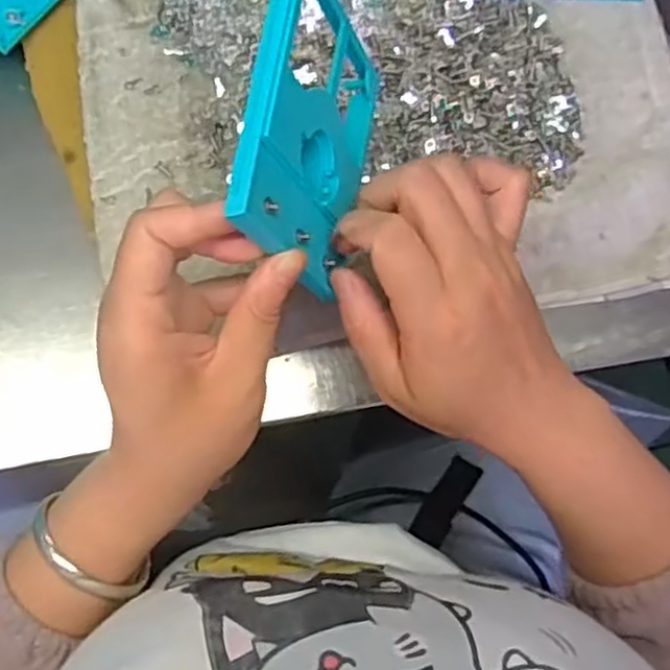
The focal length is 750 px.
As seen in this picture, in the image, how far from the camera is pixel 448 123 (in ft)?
1.50

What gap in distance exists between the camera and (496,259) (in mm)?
315

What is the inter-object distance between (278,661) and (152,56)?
1.126 feet

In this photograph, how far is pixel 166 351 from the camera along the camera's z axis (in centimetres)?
26.6

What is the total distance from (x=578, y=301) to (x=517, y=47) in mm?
159

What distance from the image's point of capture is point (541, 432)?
337mm

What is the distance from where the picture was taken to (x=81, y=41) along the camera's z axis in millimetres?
422

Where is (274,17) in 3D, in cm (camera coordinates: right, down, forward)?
(-2.3, -11.7, 26.8)

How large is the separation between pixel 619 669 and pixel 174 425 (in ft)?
0.59

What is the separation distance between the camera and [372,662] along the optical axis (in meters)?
0.26

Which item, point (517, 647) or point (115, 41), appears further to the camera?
point (115, 41)

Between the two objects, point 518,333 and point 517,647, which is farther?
point 518,333

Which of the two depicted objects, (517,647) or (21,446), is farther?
(21,446)

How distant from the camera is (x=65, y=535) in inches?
11.87

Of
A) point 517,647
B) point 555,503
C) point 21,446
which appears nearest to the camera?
point 517,647

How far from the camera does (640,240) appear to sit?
474 mm

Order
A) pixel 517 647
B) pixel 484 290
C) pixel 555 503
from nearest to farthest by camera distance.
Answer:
pixel 517 647
pixel 484 290
pixel 555 503

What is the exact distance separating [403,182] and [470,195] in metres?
0.03

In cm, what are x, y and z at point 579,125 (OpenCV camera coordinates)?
(14.5, -12.8, 46.8)

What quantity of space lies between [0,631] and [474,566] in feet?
1.25

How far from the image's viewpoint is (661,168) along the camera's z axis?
47.0 cm

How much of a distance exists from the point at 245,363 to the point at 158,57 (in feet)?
0.81

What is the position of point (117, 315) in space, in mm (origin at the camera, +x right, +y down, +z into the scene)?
(-79, -7, 261)
